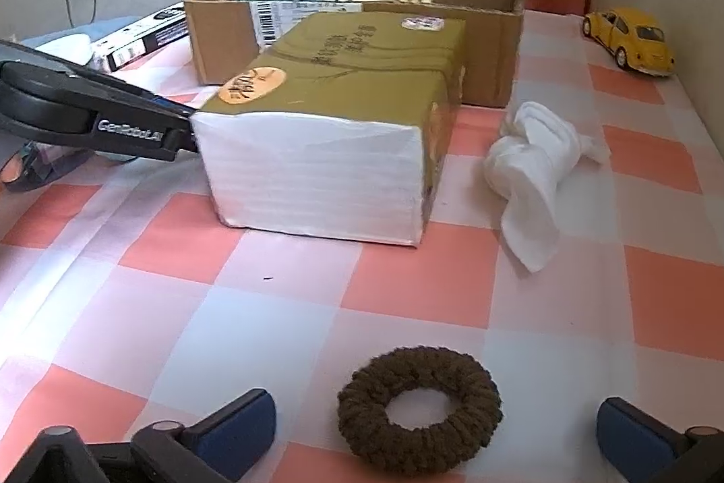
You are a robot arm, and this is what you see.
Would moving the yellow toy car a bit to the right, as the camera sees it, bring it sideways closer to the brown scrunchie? no
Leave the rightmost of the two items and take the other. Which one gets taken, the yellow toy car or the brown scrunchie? the brown scrunchie
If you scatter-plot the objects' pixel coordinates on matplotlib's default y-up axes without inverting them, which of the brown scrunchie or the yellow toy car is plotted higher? the brown scrunchie
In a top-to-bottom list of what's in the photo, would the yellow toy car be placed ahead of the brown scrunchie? yes
